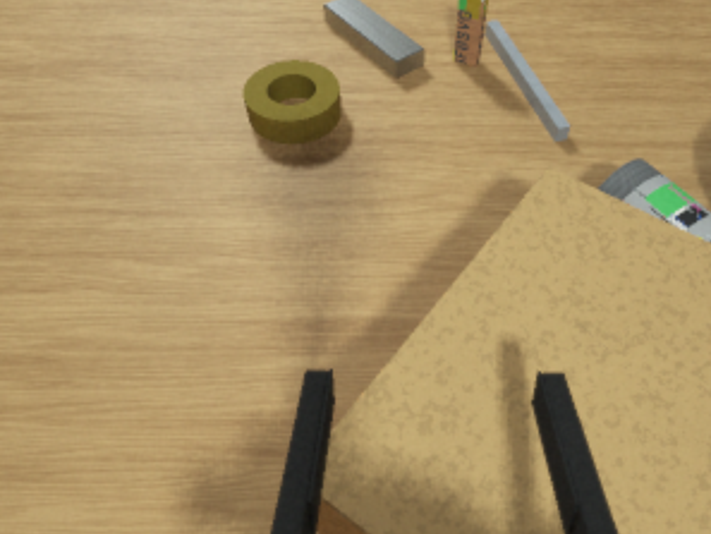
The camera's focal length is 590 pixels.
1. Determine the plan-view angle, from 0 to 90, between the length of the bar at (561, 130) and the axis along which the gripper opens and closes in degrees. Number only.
73
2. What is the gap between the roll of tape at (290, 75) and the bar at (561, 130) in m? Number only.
0.127
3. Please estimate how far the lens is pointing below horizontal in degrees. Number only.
53
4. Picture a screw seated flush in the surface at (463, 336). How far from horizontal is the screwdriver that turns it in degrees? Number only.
90
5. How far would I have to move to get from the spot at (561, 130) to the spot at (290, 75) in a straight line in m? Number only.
0.183
